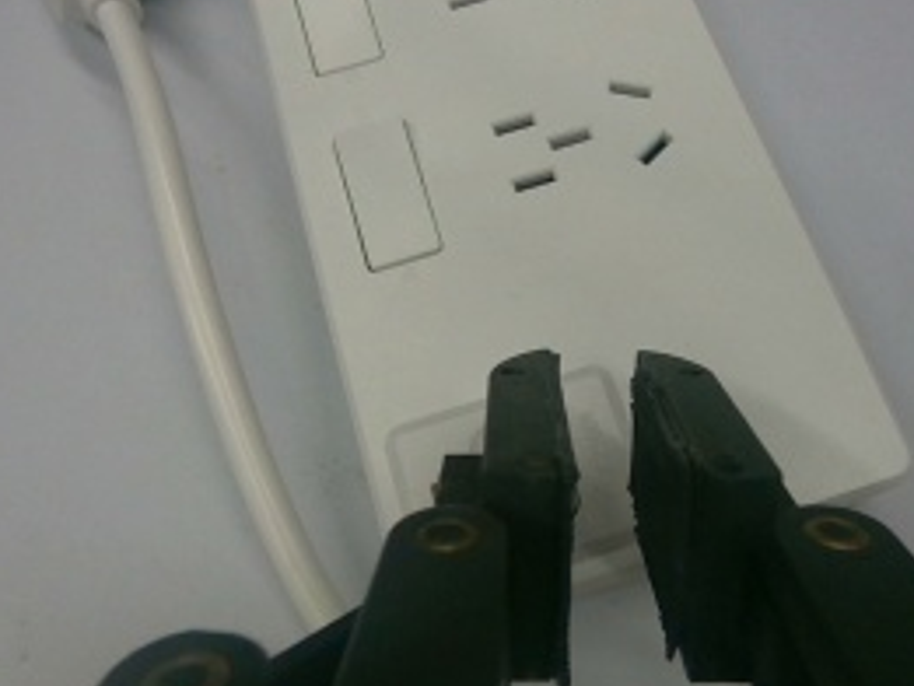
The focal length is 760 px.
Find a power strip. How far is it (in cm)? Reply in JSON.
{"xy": [548, 204], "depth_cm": 13.5}
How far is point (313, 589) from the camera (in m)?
0.127
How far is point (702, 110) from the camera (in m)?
0.139
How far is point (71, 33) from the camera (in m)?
0.186
